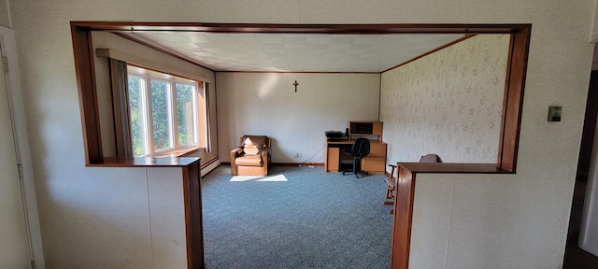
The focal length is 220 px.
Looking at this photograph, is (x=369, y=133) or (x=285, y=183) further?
(x=369, y=133)

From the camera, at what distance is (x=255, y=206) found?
10.4 feet

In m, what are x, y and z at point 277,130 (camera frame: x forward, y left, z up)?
(5.40, 0.54, 0.10)

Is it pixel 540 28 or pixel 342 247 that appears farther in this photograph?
pixel 342 247

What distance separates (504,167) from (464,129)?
3.17 ft

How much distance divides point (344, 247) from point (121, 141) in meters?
2.70

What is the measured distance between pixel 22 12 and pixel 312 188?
3697 millimetres

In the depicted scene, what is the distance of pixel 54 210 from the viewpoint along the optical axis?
1704mm

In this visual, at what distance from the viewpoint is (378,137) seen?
5.19 meters

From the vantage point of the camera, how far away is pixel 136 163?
1.66 meters

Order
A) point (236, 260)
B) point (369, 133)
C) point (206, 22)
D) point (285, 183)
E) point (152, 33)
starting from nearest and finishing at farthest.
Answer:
point (206, 22) < point (236, 260) < point (152, 33) < point (285, 183) < point (369, 133)

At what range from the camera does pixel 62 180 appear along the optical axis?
1.67 m

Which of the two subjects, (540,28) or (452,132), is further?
(452,132)

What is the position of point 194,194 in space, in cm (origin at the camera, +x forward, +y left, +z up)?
(179, 84, -49)

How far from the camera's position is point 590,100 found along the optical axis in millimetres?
4363

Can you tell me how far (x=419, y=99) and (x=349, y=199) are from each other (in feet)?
6.42

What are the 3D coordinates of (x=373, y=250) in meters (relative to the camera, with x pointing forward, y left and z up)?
(2.21, -0.74, -1.16)

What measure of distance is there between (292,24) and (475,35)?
2129mm

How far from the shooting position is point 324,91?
5285mm

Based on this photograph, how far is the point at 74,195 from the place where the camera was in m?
1.69

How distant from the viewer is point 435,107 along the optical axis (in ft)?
10.2

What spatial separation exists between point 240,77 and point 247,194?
2.88 meters

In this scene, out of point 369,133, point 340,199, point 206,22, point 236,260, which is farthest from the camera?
point 369,133
